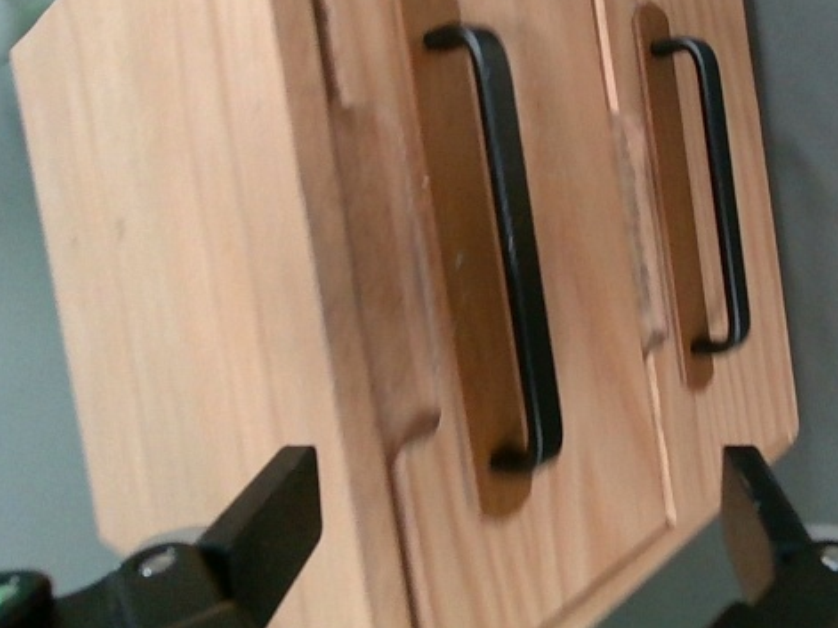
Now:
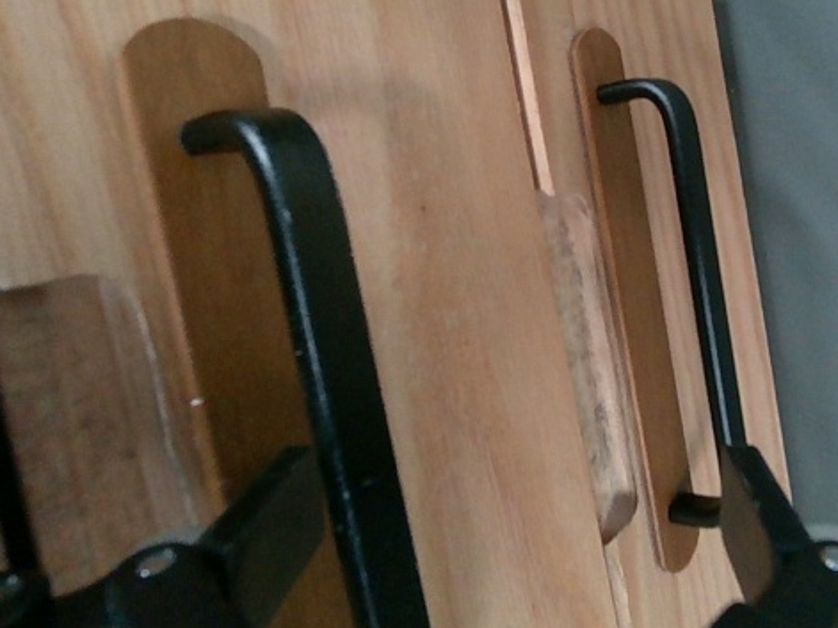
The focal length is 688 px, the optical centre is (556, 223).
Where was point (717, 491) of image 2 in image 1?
[728, 342]
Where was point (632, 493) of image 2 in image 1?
[665, 332]
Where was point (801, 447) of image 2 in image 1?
[805, 347]
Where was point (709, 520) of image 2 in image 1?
[720, 354]
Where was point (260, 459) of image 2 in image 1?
[452, 227]
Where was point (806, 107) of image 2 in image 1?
[812, 75]
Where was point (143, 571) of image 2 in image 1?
on the gripper
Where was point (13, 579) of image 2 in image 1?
on the gripper
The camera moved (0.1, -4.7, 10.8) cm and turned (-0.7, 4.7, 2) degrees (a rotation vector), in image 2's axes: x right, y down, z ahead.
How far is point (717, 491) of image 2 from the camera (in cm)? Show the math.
In image 1: (728, 342)
Lens distortion: small
With the camera's turn undone = (728, 342) rotated by (0.7, -4.7, -2) degrees = (673, 326)
Parallax in y = 326 − 491 = -165 px
Pixels from centre = 326 − 223 = 103 px
Depth = (focal length × move down − pixels from centre × move ahead) ÷ parallax = (688 × (-4.7) − 103 × 10.8) ÷ (-165) = (-3233.6 − 1112.4) ÷ (-165) = -4346 ÷ (-165) = 26.3 cm
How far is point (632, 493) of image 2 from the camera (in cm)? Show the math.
In image 1: (665, 332)
Lens distortion: small
With the camera's turn undone = (665, 332) rotated by (0.7, -4.7, -2) degrees = (611, 320)
Parallax in y = 320 − 493 = -173 px
Pixels from centre = 320 − 223 = 97 px
Depth = (focal length × move down − pixels from centre × move ahead) ÷ parallax = (688 × (-4.7) − 97 × 10.8) ÷ (-173) = (-3233.6 − 1047.6) ÷ (-173) = -4281.2 ÷ (-173) = 24.7 cm
